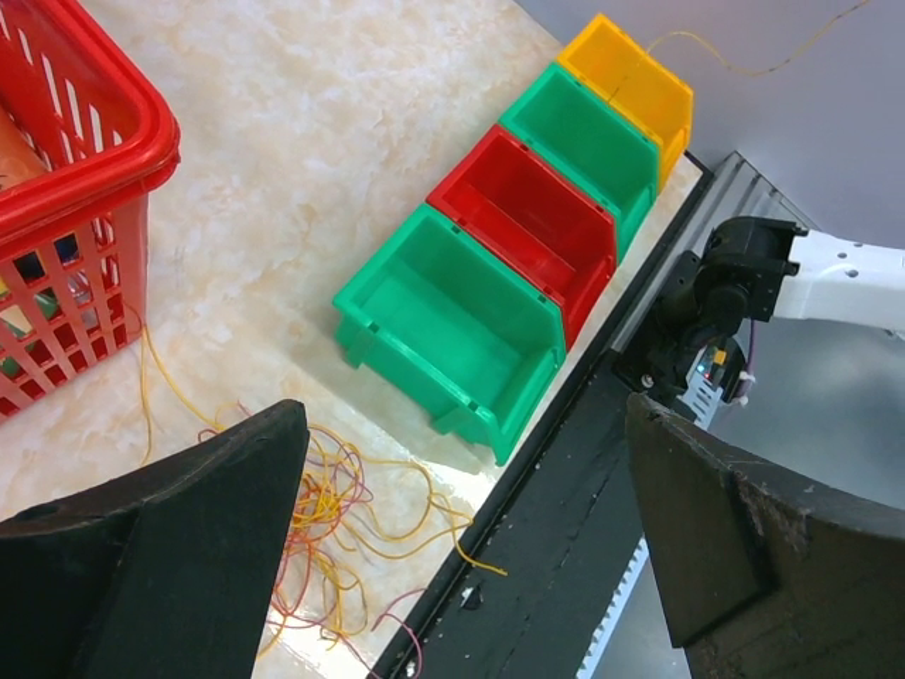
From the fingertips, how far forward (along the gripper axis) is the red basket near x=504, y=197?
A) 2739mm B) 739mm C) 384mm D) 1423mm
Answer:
C) 384mm
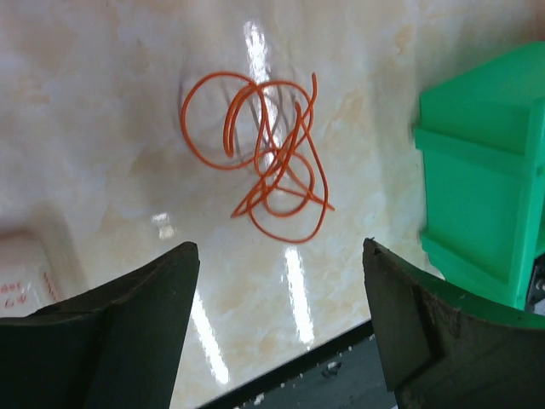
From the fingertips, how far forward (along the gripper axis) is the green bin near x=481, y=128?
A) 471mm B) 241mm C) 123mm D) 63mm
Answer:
D) 63mm
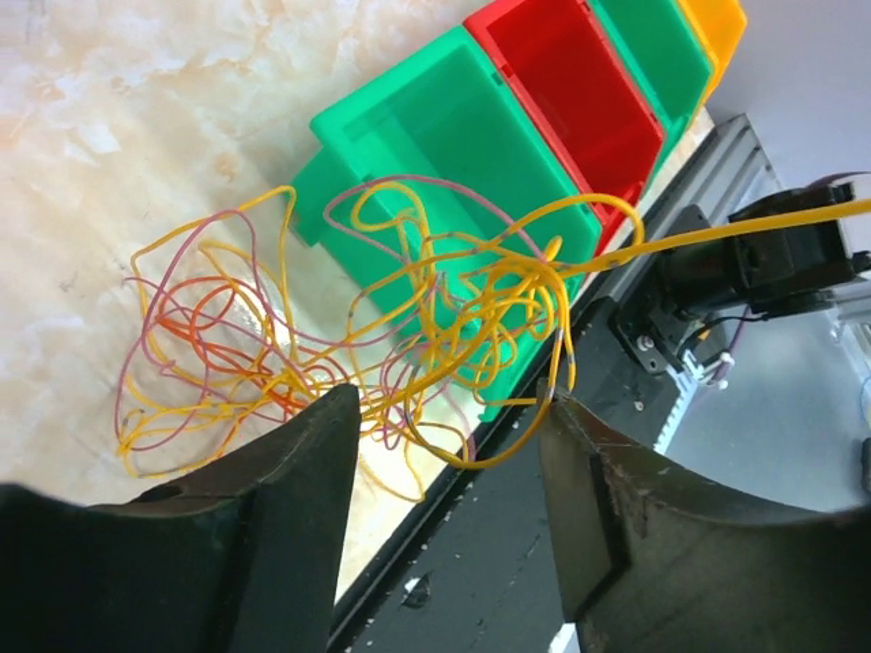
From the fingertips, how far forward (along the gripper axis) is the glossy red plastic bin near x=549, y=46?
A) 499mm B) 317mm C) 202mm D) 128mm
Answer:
B) 317mm
